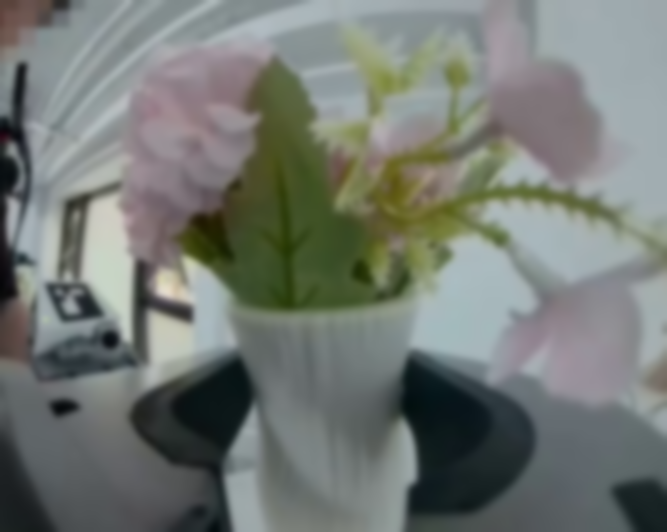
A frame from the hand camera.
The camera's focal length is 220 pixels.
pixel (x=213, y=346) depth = 0.67 meters
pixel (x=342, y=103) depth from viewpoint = 0.61 meters
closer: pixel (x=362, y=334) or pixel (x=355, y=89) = Pixel (x=362, y=334)
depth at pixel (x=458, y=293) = 0.52 meters
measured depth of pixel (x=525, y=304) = 0.47 meters
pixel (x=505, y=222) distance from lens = 0.49 meters
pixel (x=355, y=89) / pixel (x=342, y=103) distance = 0.07 meters
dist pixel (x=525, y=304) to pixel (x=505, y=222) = 0.22 meters
